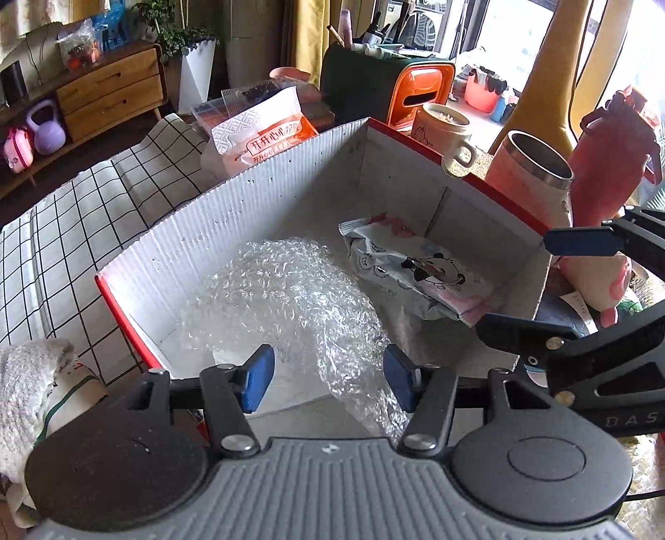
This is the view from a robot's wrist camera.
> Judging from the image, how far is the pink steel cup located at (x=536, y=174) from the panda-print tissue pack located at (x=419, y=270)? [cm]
Straight line: 14.7 cm.
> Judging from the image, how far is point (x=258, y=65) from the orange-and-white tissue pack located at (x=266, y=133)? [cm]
Straight line: 139.0 cm.
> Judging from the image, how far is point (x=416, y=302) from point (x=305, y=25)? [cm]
Straight line: 141.4 cm.
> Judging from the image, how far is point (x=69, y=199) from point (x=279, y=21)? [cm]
Straight line: 136.0 cm.
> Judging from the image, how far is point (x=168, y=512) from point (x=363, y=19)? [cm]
Straight line: 165.2 cm.
